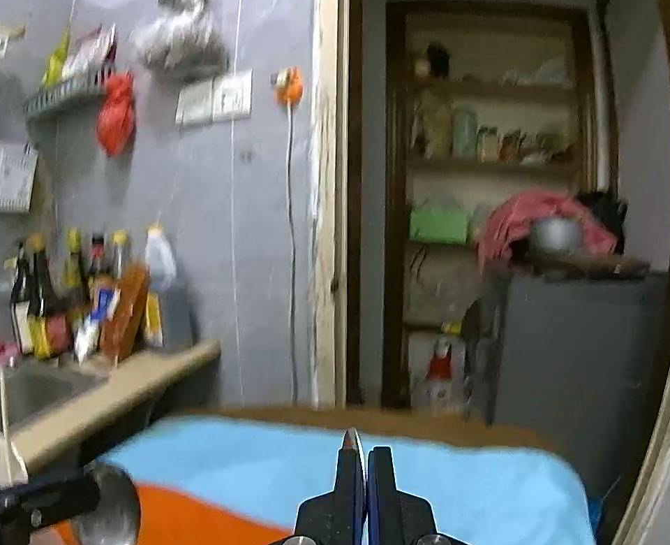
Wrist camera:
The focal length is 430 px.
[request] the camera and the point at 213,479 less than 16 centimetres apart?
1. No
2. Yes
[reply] 1.
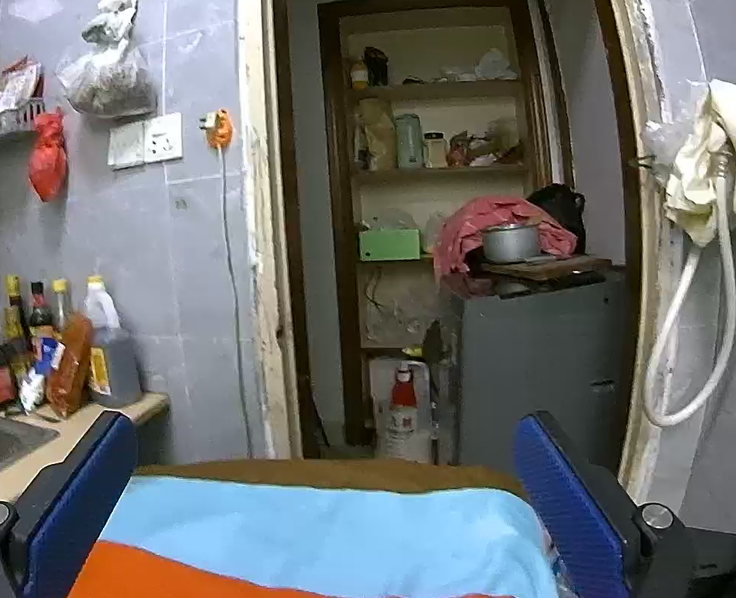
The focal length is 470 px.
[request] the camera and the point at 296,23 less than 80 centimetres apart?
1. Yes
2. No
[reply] 2.
